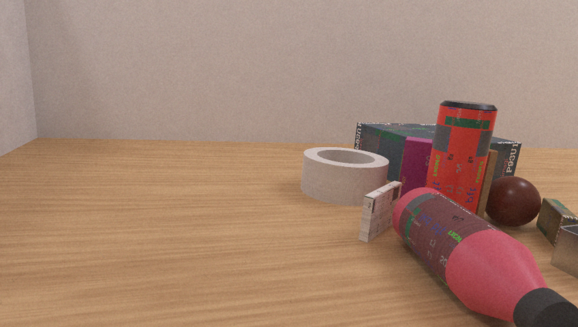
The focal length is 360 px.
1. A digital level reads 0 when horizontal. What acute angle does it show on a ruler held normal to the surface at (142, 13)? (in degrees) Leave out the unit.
0
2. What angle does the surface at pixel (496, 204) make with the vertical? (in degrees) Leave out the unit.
0
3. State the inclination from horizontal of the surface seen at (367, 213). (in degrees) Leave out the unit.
90
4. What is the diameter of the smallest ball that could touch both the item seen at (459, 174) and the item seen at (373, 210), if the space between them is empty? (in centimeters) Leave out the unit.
3
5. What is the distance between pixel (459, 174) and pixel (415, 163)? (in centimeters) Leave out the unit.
9
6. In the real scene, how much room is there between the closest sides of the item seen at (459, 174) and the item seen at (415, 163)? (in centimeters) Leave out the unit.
3
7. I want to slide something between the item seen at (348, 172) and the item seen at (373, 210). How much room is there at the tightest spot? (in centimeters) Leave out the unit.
4
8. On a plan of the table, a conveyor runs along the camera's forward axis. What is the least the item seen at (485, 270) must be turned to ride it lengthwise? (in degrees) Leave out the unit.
9
